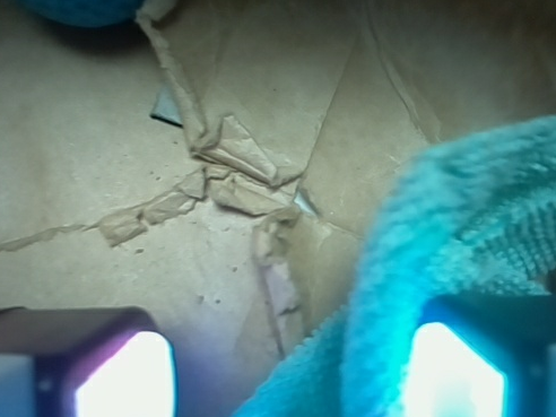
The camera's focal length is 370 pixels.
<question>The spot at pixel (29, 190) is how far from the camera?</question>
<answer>Close to 3.0 inches.</answer>
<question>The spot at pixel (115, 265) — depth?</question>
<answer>Looks like 3.0 inches.</answer>
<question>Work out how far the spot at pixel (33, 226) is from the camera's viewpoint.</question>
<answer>2.9 inches or so.</answer>
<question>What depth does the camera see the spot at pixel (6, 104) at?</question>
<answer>The camera is 3.1 inches from the spot at pixel (6, 104).</answer>
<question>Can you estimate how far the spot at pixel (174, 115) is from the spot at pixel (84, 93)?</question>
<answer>Estimated: 0.9 inches.</answer>
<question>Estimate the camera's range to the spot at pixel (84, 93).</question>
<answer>Maybe 3.3 inches.</answer>
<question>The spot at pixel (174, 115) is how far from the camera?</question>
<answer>Depth: 3.3 inches.</answer>
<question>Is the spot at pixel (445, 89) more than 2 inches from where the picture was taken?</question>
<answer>yes</answer>
